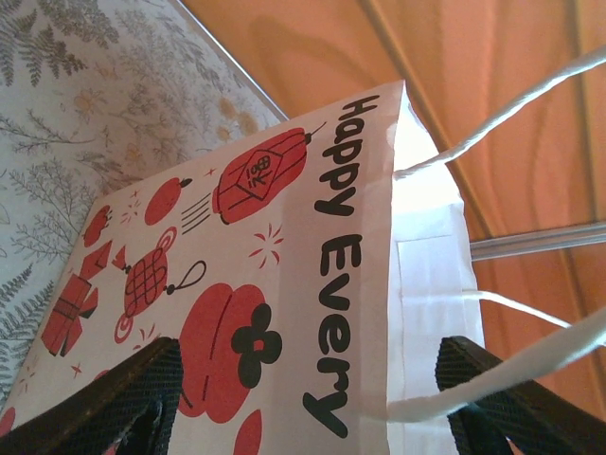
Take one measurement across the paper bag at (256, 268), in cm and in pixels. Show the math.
True size ≈ 27.6 cm
Opposite edges: (66, 268), (469, 268)
Size in pixels = 469 - 66 = 403 px
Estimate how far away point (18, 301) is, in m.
0.251
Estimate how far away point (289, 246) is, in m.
0.145
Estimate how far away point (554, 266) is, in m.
0.801
